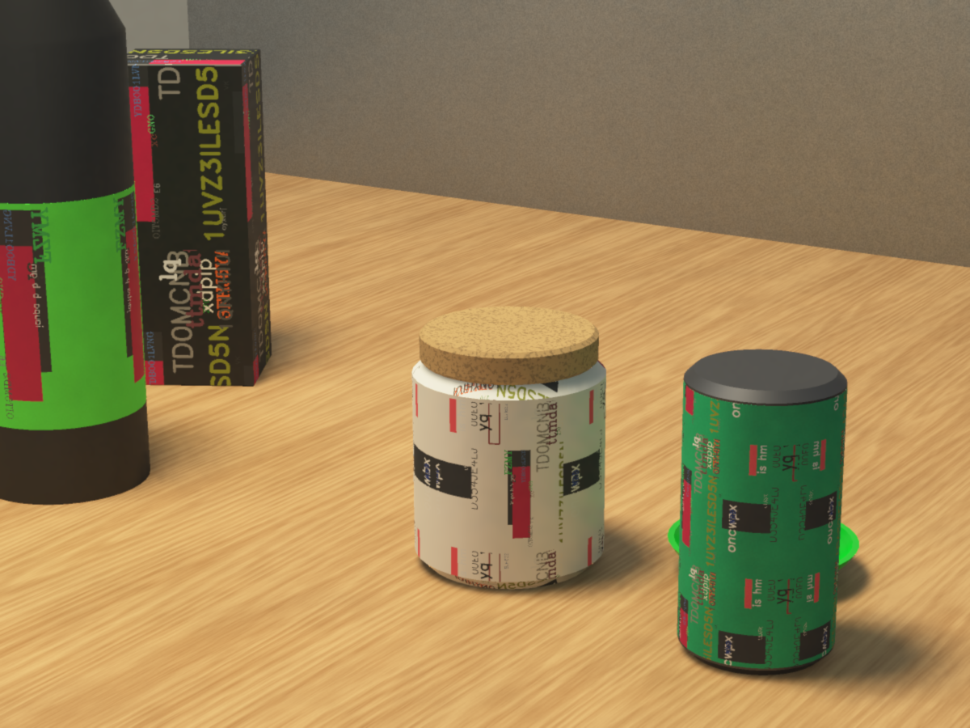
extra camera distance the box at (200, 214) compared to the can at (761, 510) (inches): 14.8
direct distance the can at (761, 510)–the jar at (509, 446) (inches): 5.2
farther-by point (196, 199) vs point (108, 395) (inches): 6.3
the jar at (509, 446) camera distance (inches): 34.5
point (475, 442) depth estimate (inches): 34.6
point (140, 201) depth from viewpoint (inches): 46.0
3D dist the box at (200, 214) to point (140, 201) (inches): 1.4
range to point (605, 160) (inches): 63.9
